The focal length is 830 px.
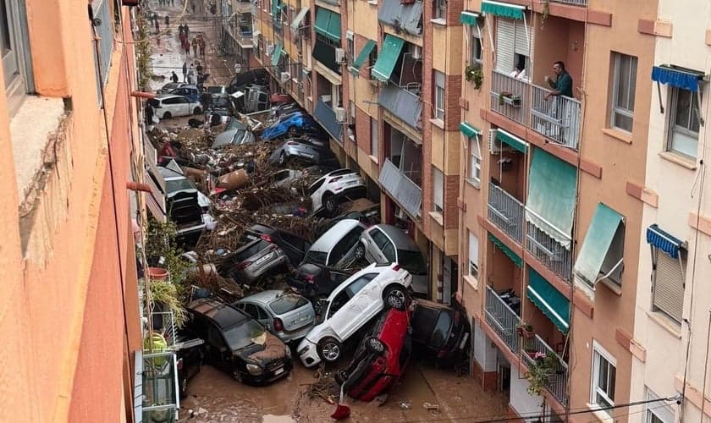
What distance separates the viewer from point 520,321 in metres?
18.0

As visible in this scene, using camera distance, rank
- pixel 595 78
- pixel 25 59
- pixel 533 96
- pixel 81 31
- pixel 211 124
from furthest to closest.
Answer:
pixel 211 124, pixel 533 96, pixel 595 78, pixel 81 31, pixel 25 59

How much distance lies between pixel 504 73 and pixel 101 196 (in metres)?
14.1

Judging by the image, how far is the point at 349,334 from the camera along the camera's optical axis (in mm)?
22078

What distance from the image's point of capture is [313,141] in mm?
40094

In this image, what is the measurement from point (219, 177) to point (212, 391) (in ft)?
55.9

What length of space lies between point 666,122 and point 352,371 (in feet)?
36.4

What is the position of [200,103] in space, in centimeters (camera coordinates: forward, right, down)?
(5300, -996, -692)

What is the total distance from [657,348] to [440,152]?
10483 millimetres

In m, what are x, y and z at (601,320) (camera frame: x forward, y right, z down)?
(14.52, 4.32, 1.91)

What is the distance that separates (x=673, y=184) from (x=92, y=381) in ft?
33.3

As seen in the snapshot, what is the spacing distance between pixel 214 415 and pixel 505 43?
11266mm

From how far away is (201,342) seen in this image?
2189 centimetres

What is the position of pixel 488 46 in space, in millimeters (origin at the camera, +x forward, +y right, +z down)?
(18859, 3043, -3758)

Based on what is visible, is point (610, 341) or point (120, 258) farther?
point (610, 341)

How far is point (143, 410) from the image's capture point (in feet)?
33.9

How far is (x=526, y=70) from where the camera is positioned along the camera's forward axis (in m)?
17.2

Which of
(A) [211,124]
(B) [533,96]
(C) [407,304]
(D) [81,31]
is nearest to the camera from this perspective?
(D) [81,31]

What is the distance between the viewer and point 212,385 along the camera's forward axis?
21828 millimetres

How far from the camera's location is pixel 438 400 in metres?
20.7

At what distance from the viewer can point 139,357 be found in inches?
374

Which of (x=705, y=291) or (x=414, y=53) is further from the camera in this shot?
(x=414, y=53)

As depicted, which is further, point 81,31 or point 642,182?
point 642,182
